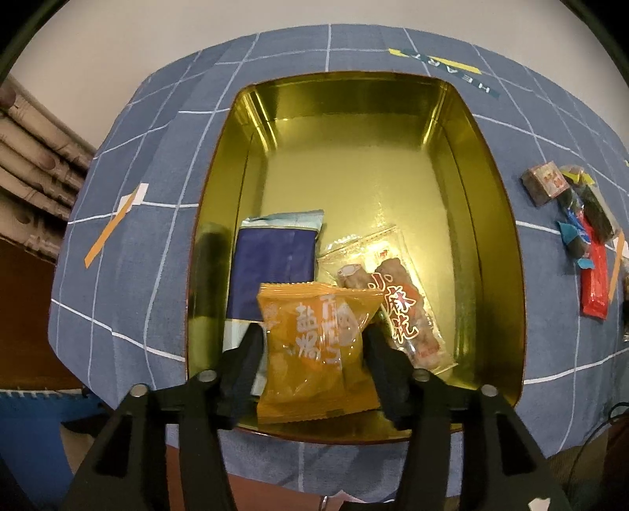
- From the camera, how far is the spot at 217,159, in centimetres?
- around 13.8 cm
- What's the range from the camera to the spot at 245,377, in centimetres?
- around 8.1 cm
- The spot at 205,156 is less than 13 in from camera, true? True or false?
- true
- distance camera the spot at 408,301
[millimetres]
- around 127 mm
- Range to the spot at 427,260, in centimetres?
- around 15.0 cm
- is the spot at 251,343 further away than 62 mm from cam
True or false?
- true
